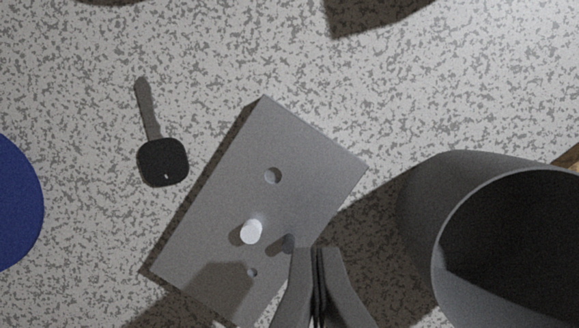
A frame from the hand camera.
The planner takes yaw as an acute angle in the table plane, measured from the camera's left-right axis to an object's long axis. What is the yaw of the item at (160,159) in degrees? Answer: 78
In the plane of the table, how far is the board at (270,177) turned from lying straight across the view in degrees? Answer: 56
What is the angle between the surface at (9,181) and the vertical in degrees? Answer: 90
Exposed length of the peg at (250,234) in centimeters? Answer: 0.9
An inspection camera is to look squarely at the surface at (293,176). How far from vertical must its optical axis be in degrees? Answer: 0
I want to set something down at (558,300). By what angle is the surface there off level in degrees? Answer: 88
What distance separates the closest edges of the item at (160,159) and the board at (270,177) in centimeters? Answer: 1.1
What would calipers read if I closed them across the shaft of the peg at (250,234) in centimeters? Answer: 1.0
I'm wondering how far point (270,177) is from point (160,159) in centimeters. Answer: 6.0
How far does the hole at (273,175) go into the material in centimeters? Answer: 0.5
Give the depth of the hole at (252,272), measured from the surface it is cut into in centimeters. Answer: 0.3
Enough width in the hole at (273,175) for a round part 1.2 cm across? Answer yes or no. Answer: No.
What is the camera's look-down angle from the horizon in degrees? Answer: 80
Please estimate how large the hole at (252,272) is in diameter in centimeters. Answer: 0.5
